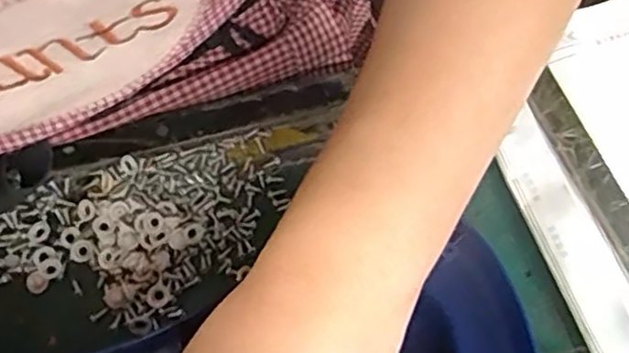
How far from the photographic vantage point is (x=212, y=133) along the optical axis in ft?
1.044

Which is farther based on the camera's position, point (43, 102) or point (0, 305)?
point (0, 305)

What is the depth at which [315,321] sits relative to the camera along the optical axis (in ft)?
0.633

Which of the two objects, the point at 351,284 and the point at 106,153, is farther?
the point at 106,153

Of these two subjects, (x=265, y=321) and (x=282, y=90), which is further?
(x=282, y=90)

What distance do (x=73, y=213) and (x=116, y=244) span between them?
0.029 m

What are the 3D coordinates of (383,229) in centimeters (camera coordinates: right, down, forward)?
(2.1, 1.6, 19.6)

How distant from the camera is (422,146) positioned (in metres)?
0.202

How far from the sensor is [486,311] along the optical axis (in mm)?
257

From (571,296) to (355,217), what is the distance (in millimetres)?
139

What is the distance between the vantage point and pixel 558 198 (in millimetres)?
293

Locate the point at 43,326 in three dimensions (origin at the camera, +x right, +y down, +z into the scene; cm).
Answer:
(-12.1, 6.6, 29.9)

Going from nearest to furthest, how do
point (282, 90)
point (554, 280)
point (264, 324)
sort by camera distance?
point (264, 324) → point (554, 280) → point (282, 90)

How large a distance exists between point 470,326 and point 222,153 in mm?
140

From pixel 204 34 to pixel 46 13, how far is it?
0.084 meters

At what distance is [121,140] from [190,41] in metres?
0.078

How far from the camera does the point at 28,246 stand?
307 mm

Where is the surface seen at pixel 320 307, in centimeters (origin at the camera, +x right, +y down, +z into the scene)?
(0.2, 3.8, 19.4)

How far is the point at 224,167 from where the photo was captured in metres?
0.314

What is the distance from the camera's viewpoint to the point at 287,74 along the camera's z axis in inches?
13.27

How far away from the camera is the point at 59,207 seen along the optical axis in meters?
0.312

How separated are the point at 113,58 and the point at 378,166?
11.4cm

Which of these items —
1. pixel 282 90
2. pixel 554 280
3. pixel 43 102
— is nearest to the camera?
pixel 43 102
